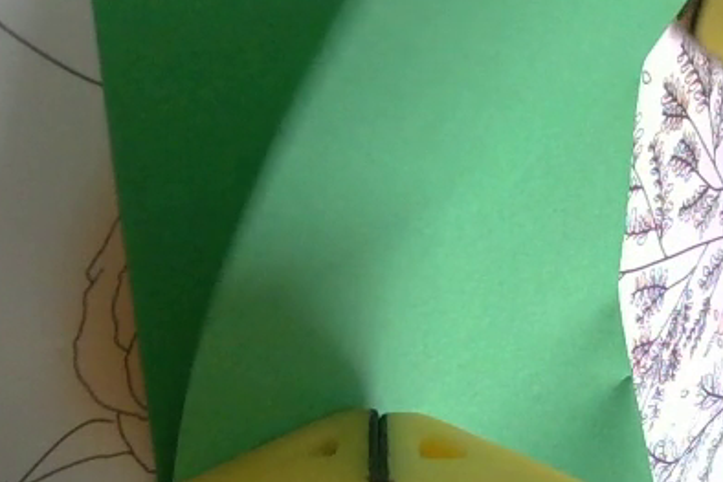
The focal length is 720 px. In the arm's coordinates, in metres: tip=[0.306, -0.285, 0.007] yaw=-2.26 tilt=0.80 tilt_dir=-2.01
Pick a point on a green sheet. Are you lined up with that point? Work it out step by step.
Green sheet: pixel (437, 37)
Where the gripper would land if it went straight down: (362, 440)
Error right in the image ≈ 0.013 m
Error up in the image ≈ 0.052 m
Image right, in the arm's axes = (cos(yaw), sin(yaw)) = (cos(-2.26), sin(-2.26)) = (-0.636, -0.772)
Image up, in the arm's axes = (-sin(yaw), cos(yaw)) = (0.772, -0.636)
Move = error right · image right + error up · image up = 0.013 · (-0.636, -0.772) + 0.052 · (0.772, -0.636) = (0.032, -0.043) m
Target = tip + move = (0.306, -0.285) + (0.032, -0.043) = (0.338, -0.328) m
Length of the move = √(0.032² + (-0.043)²) = 0.054 m
Lined up (within 0.02 m)? 0.054 ≥ 0.02, so no
